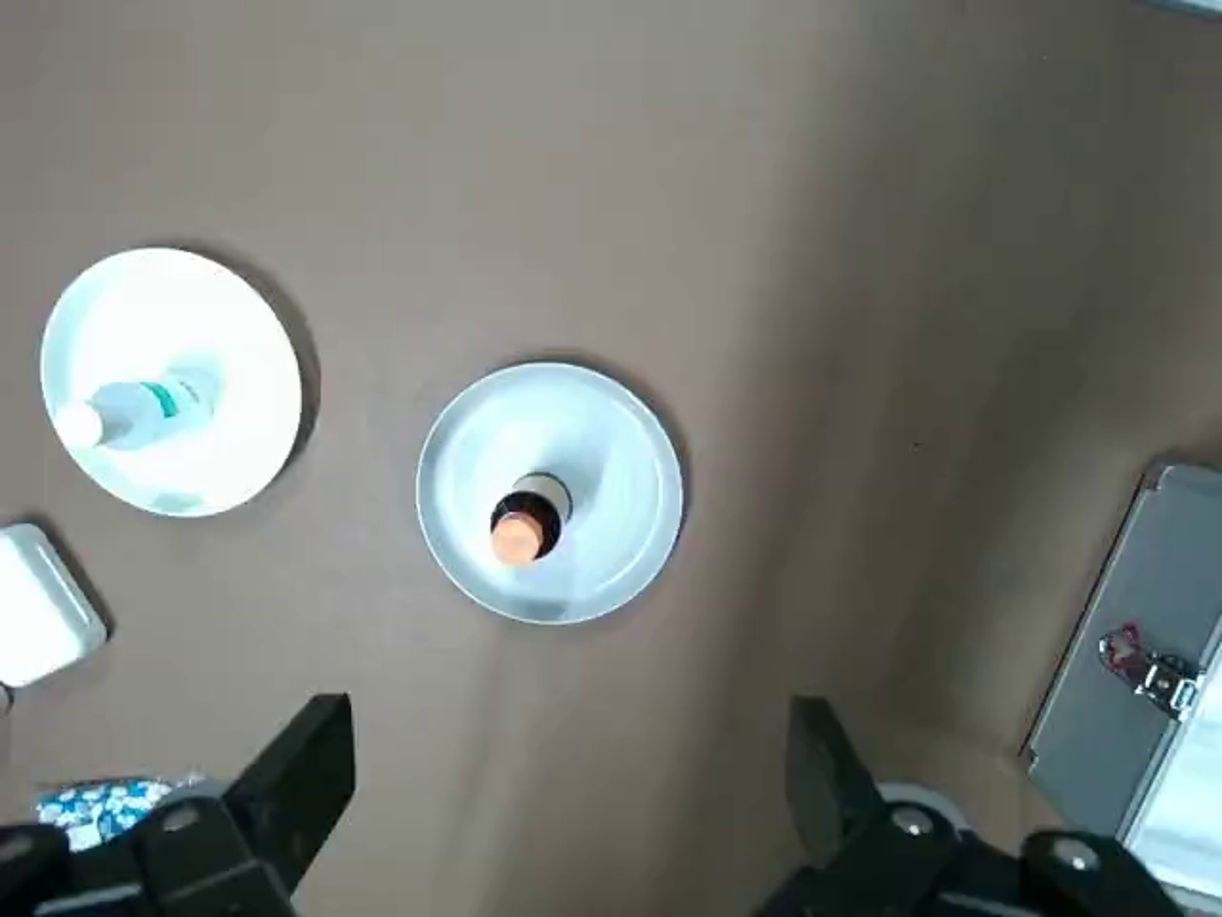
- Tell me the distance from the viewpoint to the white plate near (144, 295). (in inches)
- The camera is 19.8 in from the white plate near (144, 295).
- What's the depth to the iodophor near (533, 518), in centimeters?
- Depth: 43.8 cm.
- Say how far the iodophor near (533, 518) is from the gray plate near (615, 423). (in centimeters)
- It comes to 10.7 cm.
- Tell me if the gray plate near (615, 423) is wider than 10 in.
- no
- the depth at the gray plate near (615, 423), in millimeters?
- Close to 511 mm.
